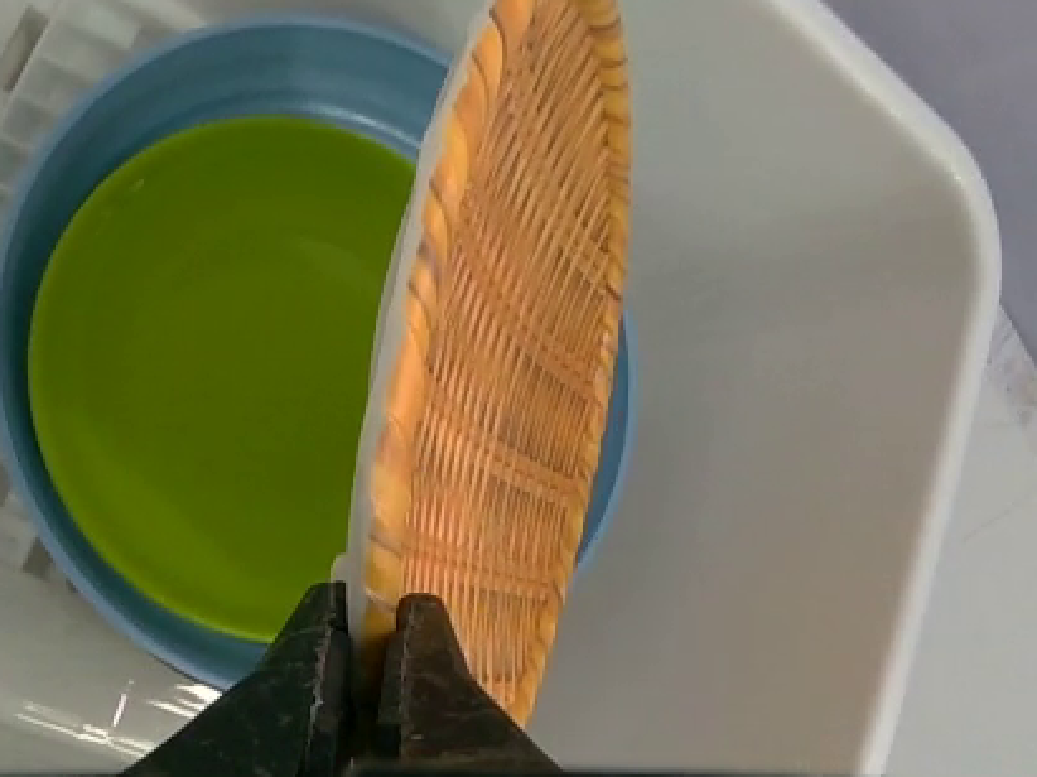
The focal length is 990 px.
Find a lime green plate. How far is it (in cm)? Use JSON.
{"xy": [210, 296], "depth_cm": 27.0}
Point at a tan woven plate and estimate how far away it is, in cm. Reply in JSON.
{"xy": [523, 435], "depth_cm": 22.0}
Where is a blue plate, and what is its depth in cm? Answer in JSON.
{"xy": [362, 76], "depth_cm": 29.3}
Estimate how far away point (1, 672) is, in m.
0.313
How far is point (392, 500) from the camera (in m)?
0.123
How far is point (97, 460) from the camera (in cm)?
25.6
